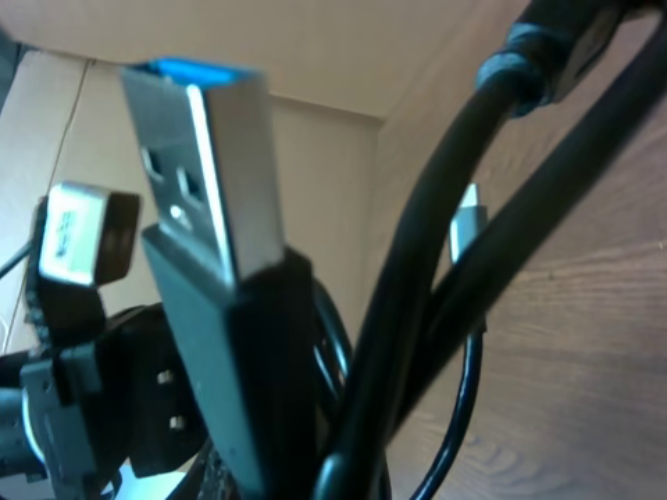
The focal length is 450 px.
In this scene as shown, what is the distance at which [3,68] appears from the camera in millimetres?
2876

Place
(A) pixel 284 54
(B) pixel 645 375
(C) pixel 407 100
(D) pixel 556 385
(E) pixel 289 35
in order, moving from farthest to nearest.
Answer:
(C) pixel 407 100 > (A) pixel 284 54 > (E) pixel 289 35 > (D) pixel 556 385 > (B) pixel 645 375

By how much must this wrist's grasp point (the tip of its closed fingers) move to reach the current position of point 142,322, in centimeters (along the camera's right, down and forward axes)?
(-7.3, -0.3, 9.4)

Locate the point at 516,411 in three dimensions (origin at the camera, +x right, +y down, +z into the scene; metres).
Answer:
(0.159, 0.143, 0.416)

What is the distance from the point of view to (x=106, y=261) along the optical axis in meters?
0.187

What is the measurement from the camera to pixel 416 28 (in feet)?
2.175

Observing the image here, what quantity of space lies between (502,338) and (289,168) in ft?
2.104

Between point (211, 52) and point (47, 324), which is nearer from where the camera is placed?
point (47, 324)

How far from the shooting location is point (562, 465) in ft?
1.167

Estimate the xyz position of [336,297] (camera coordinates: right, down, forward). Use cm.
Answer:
(0.4, 10.0, 95.2)

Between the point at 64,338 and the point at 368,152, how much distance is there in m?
0.905

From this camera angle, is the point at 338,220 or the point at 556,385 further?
the point at 338,220

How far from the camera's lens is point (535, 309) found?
410 mm

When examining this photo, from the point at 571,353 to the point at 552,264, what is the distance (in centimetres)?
7.6

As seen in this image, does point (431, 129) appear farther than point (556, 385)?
Yes

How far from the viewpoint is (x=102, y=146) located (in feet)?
2.978

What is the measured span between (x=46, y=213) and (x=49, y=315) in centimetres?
4.4

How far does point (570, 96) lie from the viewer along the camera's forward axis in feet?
1.331

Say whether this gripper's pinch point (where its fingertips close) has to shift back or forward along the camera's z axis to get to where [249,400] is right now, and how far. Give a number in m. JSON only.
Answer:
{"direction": "back", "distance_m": 0.028}

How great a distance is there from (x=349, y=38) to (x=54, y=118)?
65.1cm

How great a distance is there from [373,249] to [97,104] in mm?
665

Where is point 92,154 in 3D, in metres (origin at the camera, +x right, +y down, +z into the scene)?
(-0.509, -0.201, 0.900)

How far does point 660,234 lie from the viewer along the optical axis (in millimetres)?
305

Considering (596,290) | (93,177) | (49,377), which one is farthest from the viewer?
(93,177)

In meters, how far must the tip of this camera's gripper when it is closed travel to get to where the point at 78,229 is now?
0.134

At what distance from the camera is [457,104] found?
0.627m

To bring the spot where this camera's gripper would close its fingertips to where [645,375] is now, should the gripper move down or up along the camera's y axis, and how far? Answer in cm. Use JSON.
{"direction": "down", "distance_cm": 4.4}
